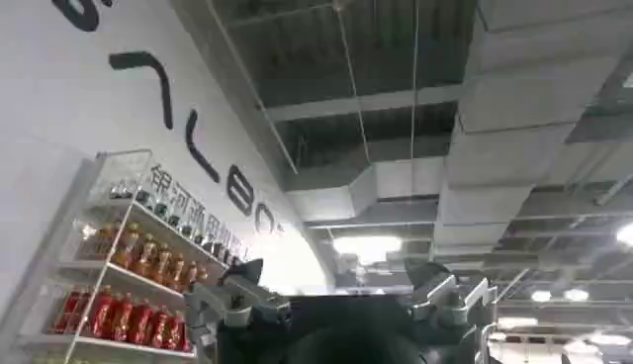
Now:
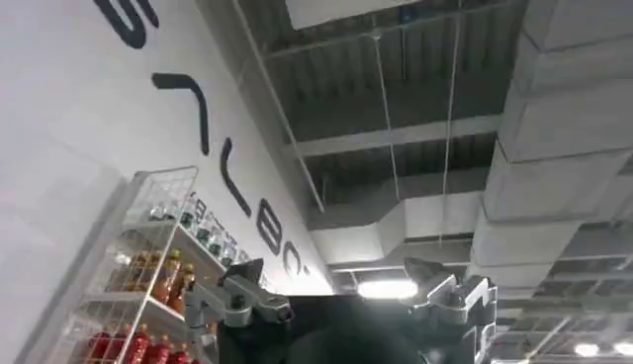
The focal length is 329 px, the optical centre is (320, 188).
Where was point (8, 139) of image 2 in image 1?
out of view
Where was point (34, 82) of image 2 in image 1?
out of view
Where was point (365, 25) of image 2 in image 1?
out of view
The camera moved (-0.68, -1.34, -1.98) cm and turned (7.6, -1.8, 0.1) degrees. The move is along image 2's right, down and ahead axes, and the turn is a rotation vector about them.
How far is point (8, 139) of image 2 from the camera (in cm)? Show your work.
In image 1: out of view, so can't triangulate
Estimated depth ~ 79.6 cm
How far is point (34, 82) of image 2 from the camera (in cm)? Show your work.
In image 1: out of view, so can't triangulate
Estimated depth ~ 87.1 cm
